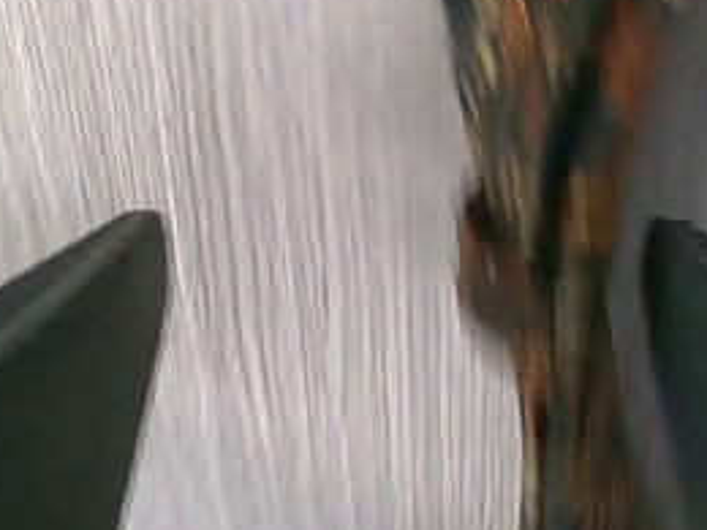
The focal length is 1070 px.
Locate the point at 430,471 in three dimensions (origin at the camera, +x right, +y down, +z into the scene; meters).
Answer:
(0.017, 0.044, 0.238)

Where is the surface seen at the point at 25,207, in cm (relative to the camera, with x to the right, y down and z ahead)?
(-7.6, -1.4, 25.3)

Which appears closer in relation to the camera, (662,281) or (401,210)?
(662,281)

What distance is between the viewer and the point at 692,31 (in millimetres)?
152

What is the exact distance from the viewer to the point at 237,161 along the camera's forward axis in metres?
0.211

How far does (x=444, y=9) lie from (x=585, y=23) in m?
0.029

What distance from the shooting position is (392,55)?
0.586 ft

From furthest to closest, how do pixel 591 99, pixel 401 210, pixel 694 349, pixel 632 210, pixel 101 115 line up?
1. pixel 101 115
2. pixel 401 210
3. pixel 632 210
4. pixel 591 99
5. pixel 694 349

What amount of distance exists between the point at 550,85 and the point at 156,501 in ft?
0.616

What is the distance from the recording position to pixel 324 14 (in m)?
0.180

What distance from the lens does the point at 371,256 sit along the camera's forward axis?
20.9cm

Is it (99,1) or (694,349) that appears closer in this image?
(694,349)

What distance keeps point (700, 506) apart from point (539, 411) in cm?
7.3

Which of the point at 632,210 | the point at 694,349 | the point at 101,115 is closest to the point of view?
the point at 694,349

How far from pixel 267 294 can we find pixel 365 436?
39 millimetres

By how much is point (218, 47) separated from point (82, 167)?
5.5 centimetres

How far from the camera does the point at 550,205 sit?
0.168 meters

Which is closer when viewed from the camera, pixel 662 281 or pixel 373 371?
pixel 662 281

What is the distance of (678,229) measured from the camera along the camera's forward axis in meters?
0.137

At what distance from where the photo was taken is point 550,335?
18.4 centimetres

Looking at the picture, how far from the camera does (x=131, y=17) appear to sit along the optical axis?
0.663 feet

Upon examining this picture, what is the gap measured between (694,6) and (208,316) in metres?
0.134

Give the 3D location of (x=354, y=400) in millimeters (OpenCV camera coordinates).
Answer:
(1, 29, 237)
